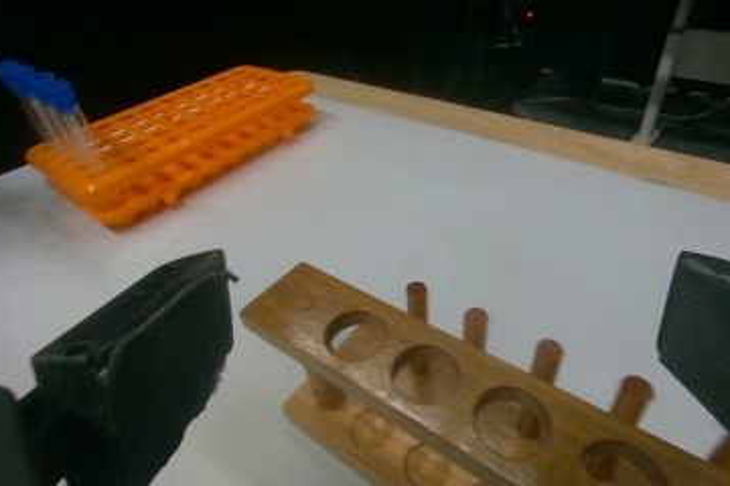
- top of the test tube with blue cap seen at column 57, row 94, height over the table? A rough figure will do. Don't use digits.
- Twelve centimetres
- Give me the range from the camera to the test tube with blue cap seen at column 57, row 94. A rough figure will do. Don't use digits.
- Twenty-nine centimetres
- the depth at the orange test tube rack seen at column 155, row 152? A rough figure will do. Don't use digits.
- Thirty-six centimetres
